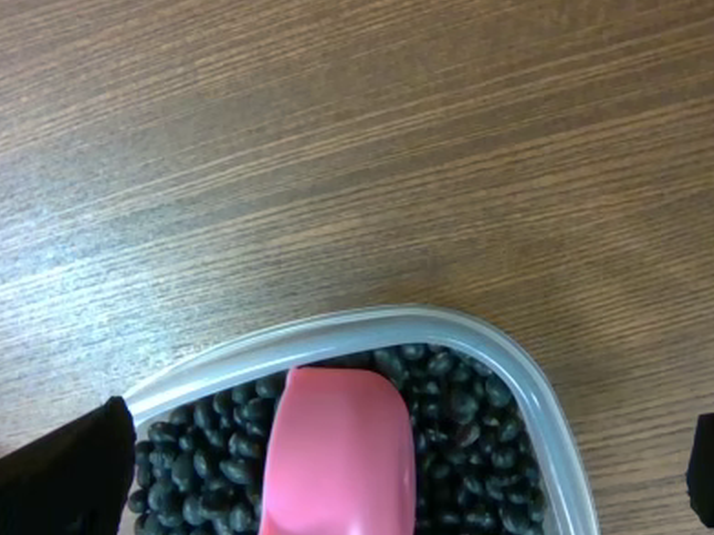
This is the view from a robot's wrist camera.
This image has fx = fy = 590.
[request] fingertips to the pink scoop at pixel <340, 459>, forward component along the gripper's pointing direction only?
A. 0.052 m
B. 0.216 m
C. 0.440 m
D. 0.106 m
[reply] A. 0.052 m
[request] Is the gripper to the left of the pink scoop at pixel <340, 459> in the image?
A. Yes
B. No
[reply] B. No
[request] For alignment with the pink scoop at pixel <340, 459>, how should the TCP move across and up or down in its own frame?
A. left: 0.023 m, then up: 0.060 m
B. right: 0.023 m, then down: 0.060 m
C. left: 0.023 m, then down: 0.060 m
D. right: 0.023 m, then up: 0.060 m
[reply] C. left: 0.023 m, then down: 0.060 m
